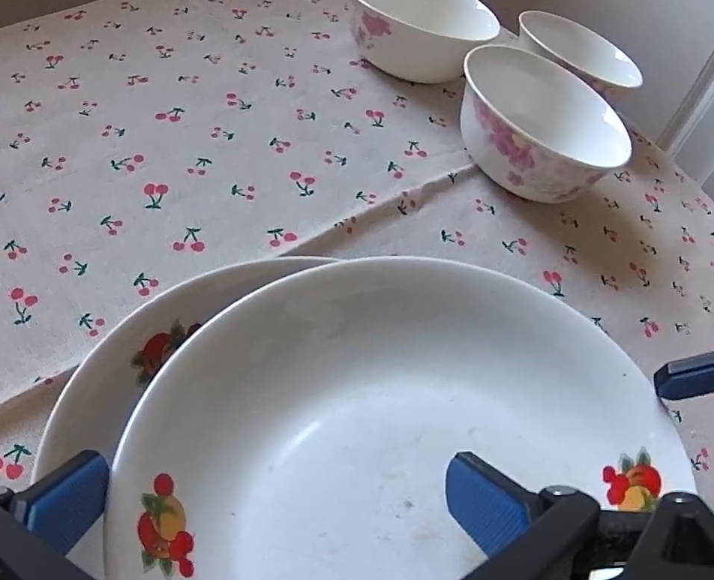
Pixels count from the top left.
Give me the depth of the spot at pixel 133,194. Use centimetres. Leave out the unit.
25.3
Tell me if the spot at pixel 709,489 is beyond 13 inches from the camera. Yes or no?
no
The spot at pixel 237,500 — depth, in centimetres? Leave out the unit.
14.6
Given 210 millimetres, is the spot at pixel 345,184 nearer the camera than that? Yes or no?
no
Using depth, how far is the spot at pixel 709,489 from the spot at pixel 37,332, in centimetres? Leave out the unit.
31.8
